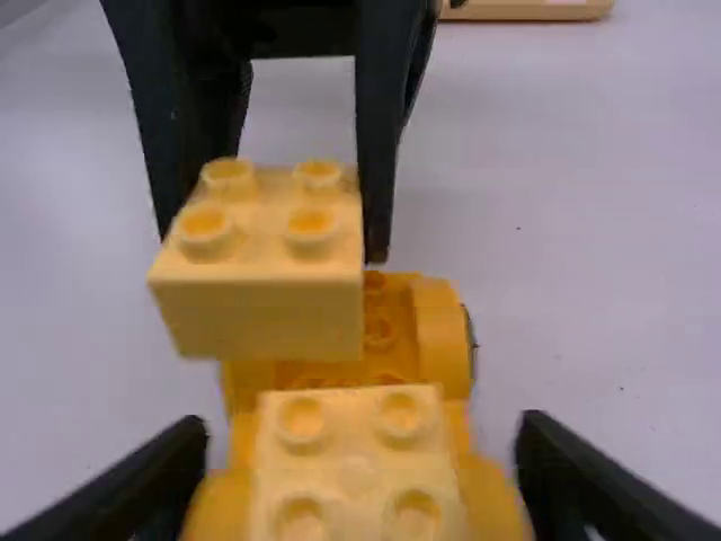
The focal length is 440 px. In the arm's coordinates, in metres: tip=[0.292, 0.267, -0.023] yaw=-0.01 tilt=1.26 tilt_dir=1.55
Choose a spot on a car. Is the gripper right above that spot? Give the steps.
Car: pixel (442, 339)
Spot straight below the gripper: (365, 437)
Gap right in the picture: about 0.017 m
Gap up in the picture: about 0.015 m
Picture right, in the arm's axes = (cos(yaw), sin(yaw)) = (cos(-0.01), sin(-0.01)) = (1.000, -0.010)
Picture up, in the arm's axes = (-sin(yaw), cos(yaw)) = (0.010, 1.000)
Move = gap right * picture right + gap up * picture up = 0.017 * (1.000, -0.010) + 0.015 * (0.010, 1.000) = (0.017, 0.015) m
New position = tip + move = (0.292, 0.267) + (0.017, 0.015) = (0.309, 0.282) m
Length of the move = sqrt(0.017^2 + 0.015^2) = 0.023 m
Lined up (within 0.02 m)? 0.023 >= 0.02, so no
